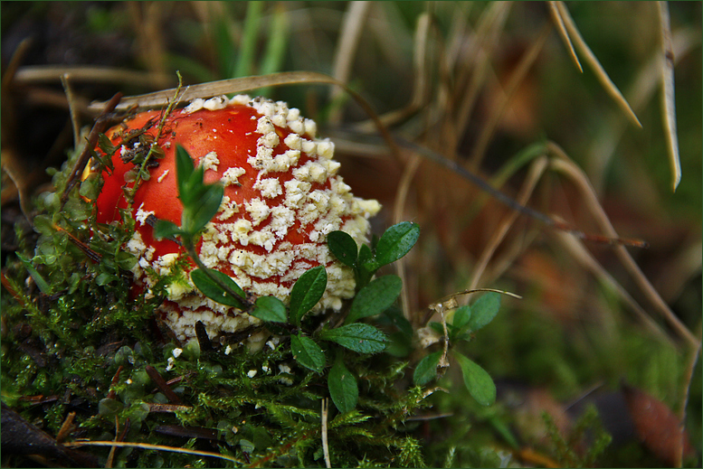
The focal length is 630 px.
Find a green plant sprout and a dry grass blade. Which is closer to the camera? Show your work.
Green plant sprout: at (302, 288), depth ≈ 11.3 cm
Dry grass blade: at (252, 85), depth ≈ 13.8 cm
Compare the depths: 11.3 < 13.8
Closer: green plant sprout
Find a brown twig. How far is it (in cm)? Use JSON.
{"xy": [91, 144], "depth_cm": 12.5}
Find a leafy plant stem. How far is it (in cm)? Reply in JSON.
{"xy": [156, 137], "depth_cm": 11.8}
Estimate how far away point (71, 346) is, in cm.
11.9
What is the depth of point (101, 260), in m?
0.12
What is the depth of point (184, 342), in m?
0.12
